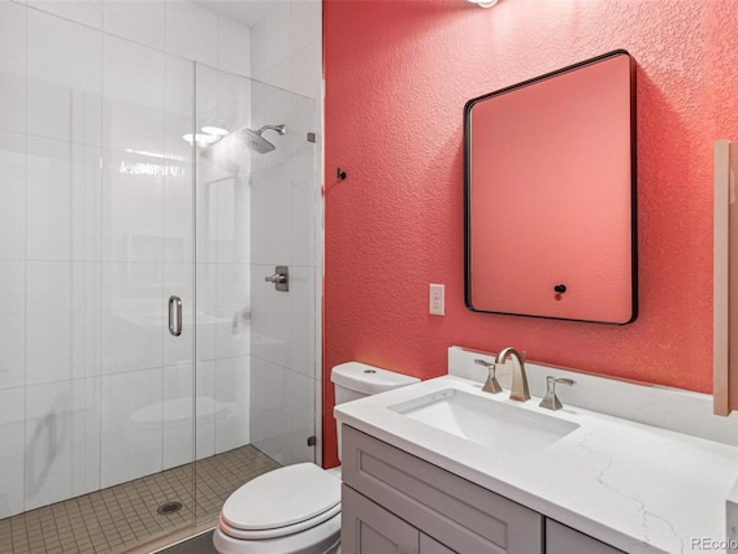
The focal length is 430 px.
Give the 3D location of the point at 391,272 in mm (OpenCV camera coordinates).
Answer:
(92, -18, 1770)

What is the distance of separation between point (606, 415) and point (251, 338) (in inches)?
63.0

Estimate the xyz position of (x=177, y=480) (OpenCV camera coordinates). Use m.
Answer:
(-0.87, 0.92, 1.93)

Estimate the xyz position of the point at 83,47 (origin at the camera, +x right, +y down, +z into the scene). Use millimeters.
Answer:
(-1308, -1051, 1940)

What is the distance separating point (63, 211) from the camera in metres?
1.83

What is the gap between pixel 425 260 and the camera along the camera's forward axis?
1.63 m

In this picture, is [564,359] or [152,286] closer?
[564,359]

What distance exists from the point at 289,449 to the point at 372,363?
718mm

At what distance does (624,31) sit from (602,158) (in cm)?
32

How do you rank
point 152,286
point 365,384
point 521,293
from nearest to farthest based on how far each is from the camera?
point 521,293, point 365,384, point 152,286

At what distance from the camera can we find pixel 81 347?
187 cm

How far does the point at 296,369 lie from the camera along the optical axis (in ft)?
7.24

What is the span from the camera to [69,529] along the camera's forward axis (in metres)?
1.72

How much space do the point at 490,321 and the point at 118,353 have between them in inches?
64.5

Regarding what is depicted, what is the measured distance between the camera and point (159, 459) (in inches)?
77.6

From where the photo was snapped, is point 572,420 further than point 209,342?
No

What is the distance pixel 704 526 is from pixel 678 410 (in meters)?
0.43

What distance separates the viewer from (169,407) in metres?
2.02

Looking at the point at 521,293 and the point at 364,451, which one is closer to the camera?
the point at 364,451

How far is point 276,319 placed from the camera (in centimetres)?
217

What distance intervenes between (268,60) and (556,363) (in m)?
2.25

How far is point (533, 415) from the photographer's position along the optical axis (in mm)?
1141

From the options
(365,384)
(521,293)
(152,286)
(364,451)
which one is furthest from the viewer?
(152,286)
